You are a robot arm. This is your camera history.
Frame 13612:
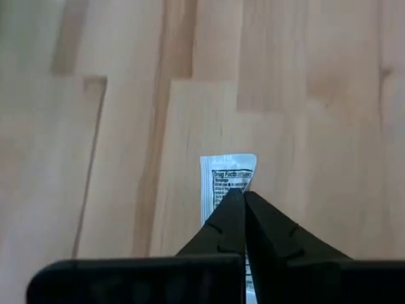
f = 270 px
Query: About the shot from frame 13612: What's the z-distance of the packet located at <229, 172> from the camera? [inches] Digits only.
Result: 6.3
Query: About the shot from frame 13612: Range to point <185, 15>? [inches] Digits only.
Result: 7.5
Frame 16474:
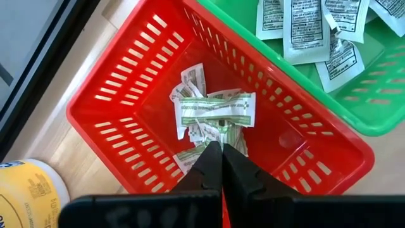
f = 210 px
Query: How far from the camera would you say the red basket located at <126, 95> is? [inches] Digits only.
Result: 6.7
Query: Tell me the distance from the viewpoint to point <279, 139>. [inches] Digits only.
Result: 6.1
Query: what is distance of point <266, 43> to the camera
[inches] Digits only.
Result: 6.1
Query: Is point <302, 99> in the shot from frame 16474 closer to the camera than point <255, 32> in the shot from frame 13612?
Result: yep
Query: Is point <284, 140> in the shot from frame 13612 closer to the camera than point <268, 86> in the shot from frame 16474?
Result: nope
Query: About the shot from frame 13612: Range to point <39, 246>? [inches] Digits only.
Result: 6.6
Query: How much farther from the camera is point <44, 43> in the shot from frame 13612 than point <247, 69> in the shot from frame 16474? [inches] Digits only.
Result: 2.8
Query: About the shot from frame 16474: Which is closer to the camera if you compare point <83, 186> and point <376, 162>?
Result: point <376, 162>
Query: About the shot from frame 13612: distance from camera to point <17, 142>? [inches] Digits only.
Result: 7.3
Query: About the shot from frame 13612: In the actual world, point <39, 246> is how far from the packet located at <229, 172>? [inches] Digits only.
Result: 4.8
